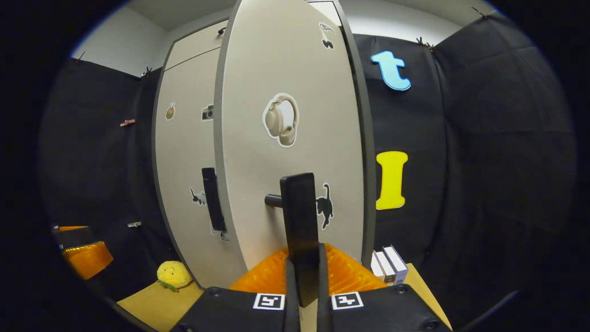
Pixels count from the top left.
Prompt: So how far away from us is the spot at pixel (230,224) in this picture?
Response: That's 10.8 cm.

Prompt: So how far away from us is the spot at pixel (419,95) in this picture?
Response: That's 67.5 cm.

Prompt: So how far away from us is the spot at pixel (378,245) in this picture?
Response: That's 74.3 cm.

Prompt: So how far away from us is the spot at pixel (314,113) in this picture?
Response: That's 15.4 cm.

